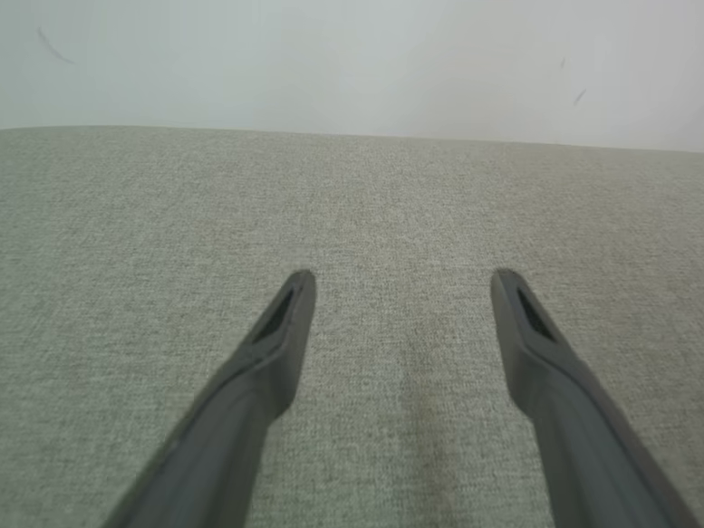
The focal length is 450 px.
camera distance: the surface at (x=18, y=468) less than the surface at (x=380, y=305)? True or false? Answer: true
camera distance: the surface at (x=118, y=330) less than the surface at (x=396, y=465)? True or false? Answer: false
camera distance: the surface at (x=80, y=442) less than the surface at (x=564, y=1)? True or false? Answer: true
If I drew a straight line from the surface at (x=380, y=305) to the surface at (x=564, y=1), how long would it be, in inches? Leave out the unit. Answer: 16.1
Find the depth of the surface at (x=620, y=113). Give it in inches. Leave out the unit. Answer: 18.5
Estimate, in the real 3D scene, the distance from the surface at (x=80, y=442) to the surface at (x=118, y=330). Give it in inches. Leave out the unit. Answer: 1.7
